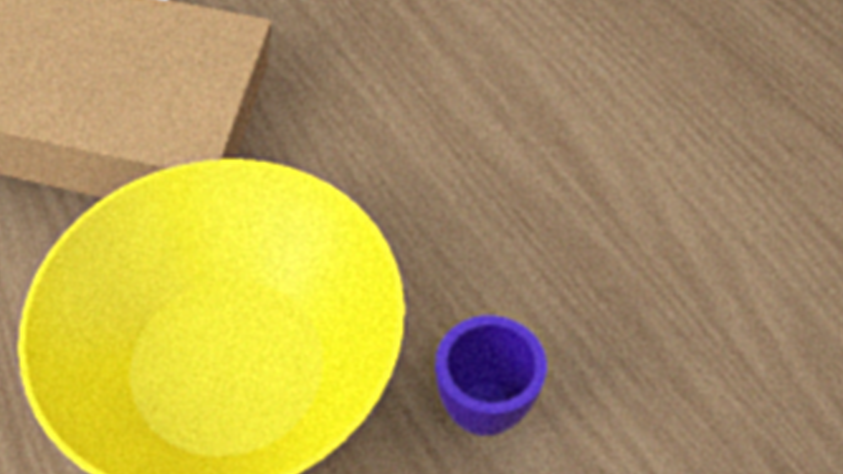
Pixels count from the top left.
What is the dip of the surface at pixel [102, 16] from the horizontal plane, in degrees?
11
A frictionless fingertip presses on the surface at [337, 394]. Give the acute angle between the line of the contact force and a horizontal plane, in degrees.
39
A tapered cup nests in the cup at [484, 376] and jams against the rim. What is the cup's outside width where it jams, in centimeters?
4
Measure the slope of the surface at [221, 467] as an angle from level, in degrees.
50
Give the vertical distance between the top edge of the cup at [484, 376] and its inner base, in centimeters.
4
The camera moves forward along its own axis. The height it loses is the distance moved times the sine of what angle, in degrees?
53
